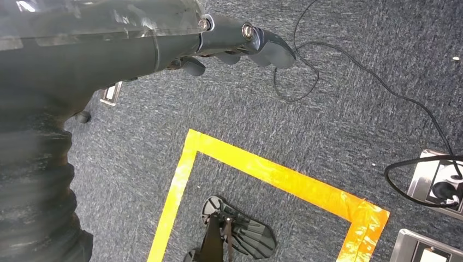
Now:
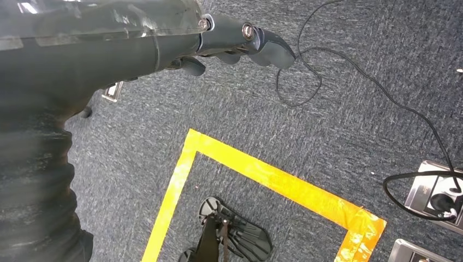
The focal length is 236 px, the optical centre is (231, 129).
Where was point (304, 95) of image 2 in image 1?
[302, 90]
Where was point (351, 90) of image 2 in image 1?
[349, 83]
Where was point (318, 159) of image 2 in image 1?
[319, 153]
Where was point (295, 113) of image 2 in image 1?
[293, 108]
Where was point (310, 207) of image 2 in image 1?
[313, 201]
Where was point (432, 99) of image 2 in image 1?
[430, 88]
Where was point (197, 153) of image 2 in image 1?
[198, 152]
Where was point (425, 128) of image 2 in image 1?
[423, 117]
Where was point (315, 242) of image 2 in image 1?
[319, 236]
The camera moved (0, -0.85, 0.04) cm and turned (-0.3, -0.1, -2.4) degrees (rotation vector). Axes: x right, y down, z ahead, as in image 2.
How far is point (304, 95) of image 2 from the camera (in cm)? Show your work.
In image 1: (302, 90)
Lens distortion: small
With the camera's turn undone = (302, 90) rotated by (0.3, 0.1, 2.4) degrees = (304, 92)
Parallax in y = 92 - 95 = -3 px, too small to triangulate
Estimated depth ~ 60.1 cm
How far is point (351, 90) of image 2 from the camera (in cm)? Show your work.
In image 1: (349, 83)
Lens distortion: small
With the camera's turn undone = (349, 83) rotated by (0.3, 0.1, 2.4) degrees = (351, 87)
Parallax in y = 87 - 90 = -3 px, too small to triangulate
Estimated depth ~ 55.2 cm
